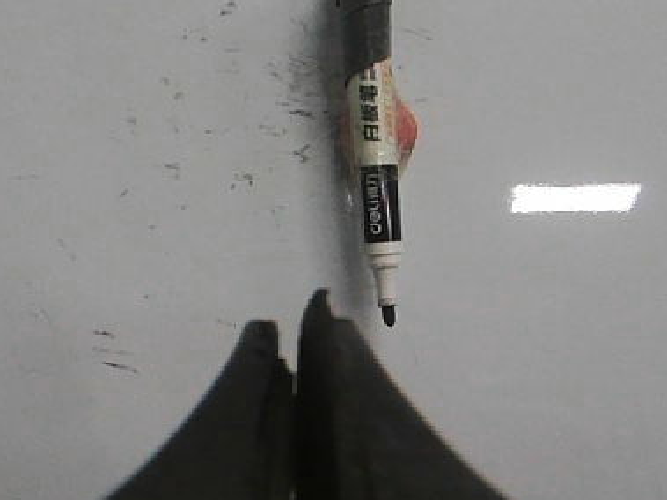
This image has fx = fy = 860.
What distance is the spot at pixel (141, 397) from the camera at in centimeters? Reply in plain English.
The z-distance from the camera to the spot at pixel (141, 397) is 32.8 cm.
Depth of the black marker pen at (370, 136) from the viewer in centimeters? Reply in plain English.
The black marker pen at (370, 136) sits 30.9 cm from the camera.
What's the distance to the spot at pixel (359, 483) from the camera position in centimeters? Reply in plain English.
The depth at the spot at pixel (359, 483) is 7.8 cm.
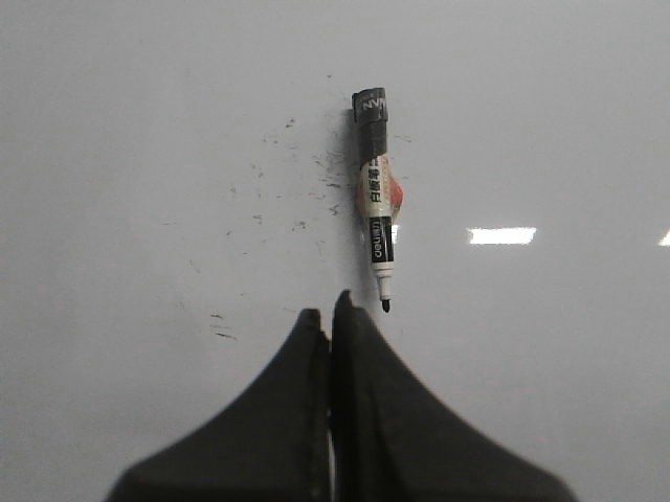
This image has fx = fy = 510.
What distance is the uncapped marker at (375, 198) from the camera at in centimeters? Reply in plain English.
The z-distance from the camera to the uncapped marker at (375, 198) is 31.1 cm.
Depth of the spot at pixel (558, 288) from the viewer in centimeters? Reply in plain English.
The spot at pixel (558, 288) sits 33.3 cm from the camera.
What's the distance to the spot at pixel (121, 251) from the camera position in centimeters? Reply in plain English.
The depth at the spot at pixel (121, 251) is 32.9 cm.
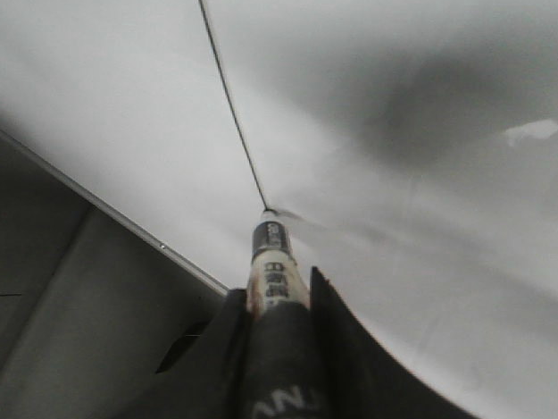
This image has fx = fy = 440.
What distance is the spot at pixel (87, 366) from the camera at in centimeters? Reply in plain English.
The z-distance from the camera to the spot at pixel (87, 366) is 121.6 cm.
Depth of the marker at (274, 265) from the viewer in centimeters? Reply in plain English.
The marker at (274, 265) sits 12.5 cm from the camera.
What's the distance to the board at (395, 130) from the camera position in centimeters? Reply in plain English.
The depth at the board at (395, 130) is 12.3 cm.
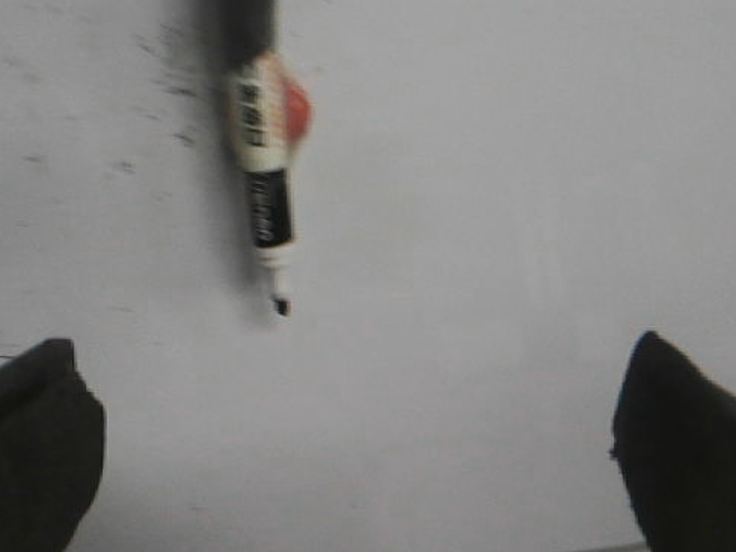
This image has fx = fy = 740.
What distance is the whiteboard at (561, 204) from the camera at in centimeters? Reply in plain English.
The z-distance from the camera to the whiteboard at (561, 204) is 29.0 cm.
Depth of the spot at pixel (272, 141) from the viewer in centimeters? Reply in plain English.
The spot at pixel (272, 141) sits 23.8 cm from the camera.
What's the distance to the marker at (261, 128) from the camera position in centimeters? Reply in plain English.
The depth at the marker at (261, 128) is 23.5 cm.
